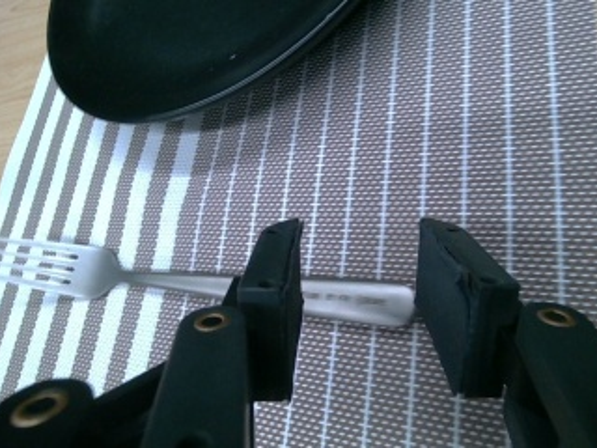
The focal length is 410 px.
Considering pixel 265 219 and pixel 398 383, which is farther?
pixel 265 219

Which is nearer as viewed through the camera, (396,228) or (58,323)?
(396,228)

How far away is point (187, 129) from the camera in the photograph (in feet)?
0.620

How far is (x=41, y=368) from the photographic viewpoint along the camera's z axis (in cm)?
18.9

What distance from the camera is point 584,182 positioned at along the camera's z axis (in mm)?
105

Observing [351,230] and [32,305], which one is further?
[32,305]

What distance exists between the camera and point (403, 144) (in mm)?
134

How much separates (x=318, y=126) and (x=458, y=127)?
0.169ft

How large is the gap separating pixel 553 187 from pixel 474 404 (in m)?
0.063

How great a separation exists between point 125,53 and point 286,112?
0.103 metres

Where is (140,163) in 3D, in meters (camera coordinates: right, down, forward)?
(-0.074, -0.029, 0.197)

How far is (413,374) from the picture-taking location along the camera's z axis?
113 millimetres

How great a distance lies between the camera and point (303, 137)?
0.510 feet

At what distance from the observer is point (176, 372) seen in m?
0.059

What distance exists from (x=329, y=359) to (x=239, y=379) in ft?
0.246

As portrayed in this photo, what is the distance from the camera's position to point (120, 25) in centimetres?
22.0

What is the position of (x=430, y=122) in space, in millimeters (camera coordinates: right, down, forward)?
(44, -34, 132)
